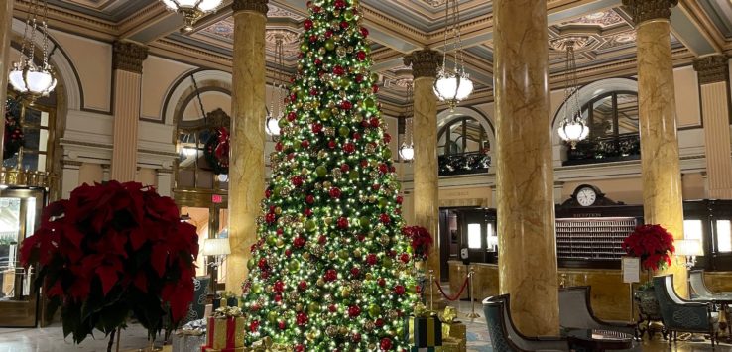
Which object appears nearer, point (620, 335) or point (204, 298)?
point (620, 335)

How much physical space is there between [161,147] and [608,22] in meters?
9.93

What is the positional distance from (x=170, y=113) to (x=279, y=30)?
3053 mm

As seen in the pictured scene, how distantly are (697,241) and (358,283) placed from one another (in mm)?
5983

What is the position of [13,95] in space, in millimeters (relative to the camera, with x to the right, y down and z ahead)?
(-6385, -1455, 9930)

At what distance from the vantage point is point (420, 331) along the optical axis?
3.70m

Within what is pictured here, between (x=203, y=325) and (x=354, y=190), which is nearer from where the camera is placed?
(x=354, y=190)

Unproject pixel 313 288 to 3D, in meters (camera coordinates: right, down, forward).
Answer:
(-0.42, 0.91, 4.44)

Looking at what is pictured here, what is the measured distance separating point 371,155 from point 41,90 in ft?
18.6

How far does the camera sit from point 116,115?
11.1 metres

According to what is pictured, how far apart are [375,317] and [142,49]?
9213 mm

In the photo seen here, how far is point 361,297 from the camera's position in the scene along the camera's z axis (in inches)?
175

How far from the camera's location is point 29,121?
10273mm

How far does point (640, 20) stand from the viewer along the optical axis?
28.6 feet

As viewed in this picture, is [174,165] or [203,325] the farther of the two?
[174,165]

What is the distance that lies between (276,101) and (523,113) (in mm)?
10483

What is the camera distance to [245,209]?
7996 mm

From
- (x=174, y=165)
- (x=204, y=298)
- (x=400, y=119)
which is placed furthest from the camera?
(x=400, y=119)

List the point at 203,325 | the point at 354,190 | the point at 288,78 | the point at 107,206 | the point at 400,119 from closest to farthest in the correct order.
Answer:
the point at 107,206 < the point at 354,190 < the point at 203,325 < the point at 288,78 < the point at 400,119

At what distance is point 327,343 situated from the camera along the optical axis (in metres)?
4.40

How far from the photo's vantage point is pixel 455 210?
15883 mm

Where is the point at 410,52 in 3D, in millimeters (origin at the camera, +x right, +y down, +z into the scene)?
(966, -2713, 12000)

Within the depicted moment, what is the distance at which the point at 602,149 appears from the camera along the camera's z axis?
47.4 feet
